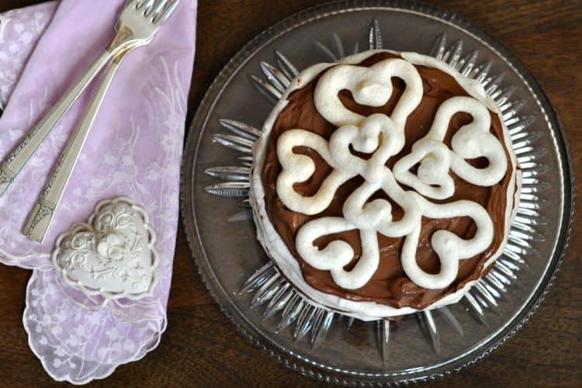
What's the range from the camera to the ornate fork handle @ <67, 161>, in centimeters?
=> 66.9 centimeters
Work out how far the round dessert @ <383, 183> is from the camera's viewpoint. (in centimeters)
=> 59.0 centimeters
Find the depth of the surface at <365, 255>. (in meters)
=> 0.593 meters
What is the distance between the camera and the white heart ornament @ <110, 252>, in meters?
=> 0.658 meters
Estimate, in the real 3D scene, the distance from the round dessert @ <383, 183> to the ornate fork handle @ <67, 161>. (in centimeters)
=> 22.3 centimeters
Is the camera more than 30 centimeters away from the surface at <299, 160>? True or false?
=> True
